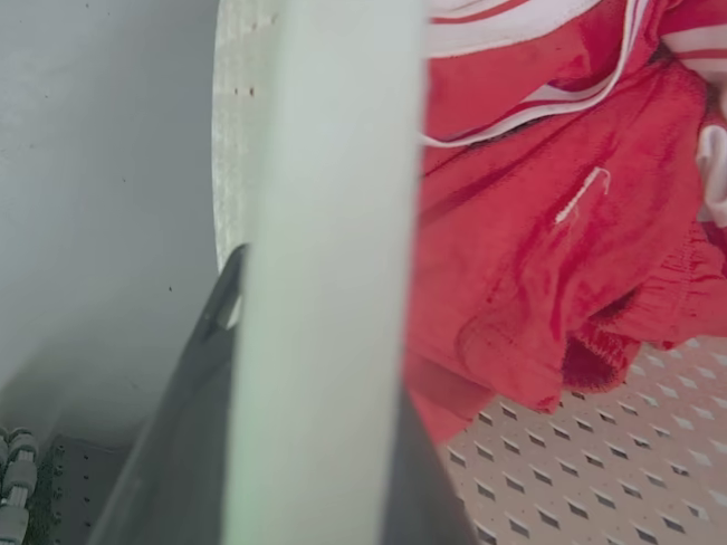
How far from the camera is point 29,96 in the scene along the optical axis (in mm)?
340

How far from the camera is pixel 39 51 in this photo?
0.326 meters

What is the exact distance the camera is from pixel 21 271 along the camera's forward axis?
15.36 inches

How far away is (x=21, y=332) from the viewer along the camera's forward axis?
40.9cm
